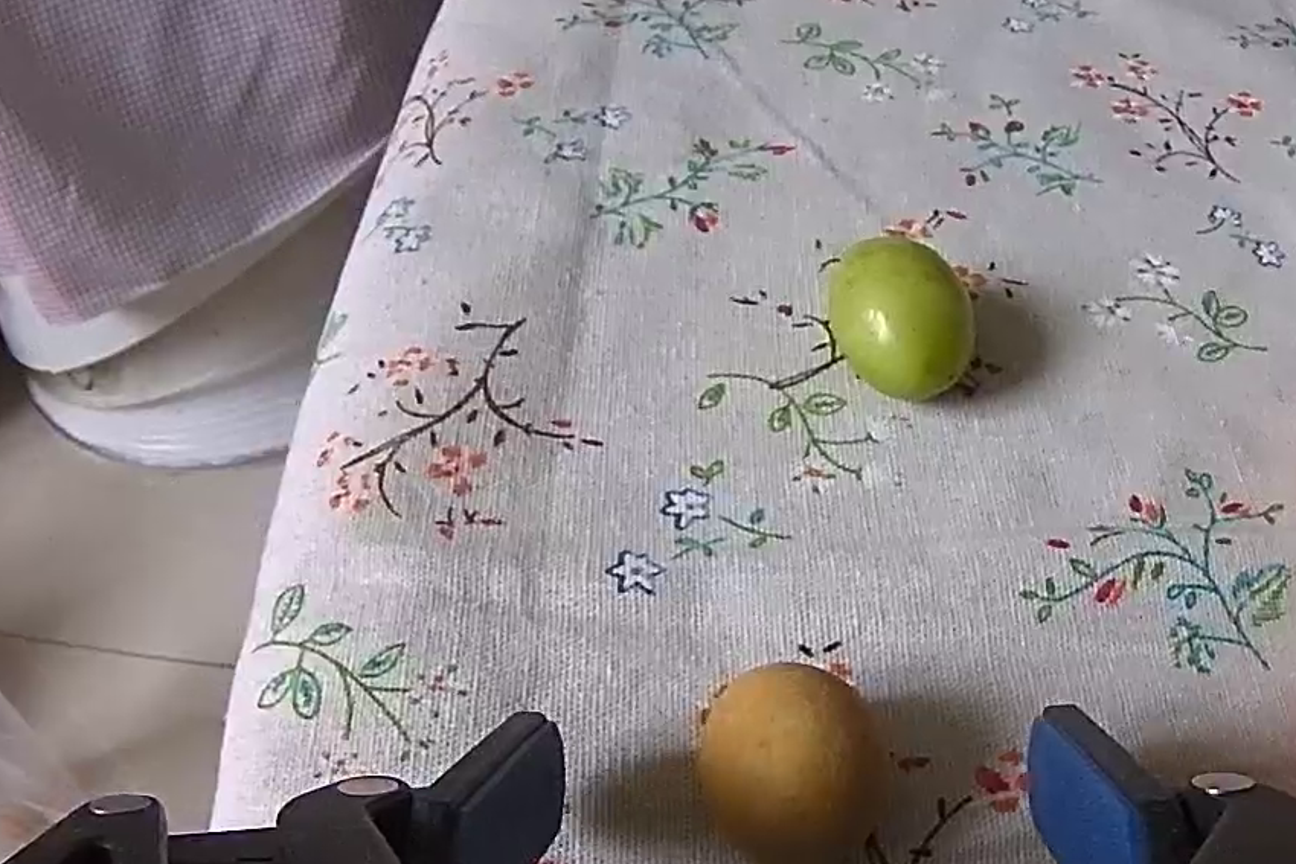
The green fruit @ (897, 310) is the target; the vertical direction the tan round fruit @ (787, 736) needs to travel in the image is up.
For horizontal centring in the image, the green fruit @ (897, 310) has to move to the left.
